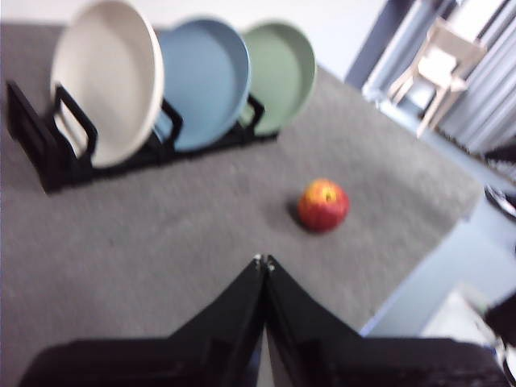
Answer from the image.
Input: If the arm reached for the image centre instead of the rack at pixel (60, 168), which way would it need to shift to reach the rack at pixel (60, 168), left or right?
Output: Left.
Input: To centre the plate at pixel (108, 60) in a zoomed-in view, which direction should the view window pan, left or right?
Output: Left.
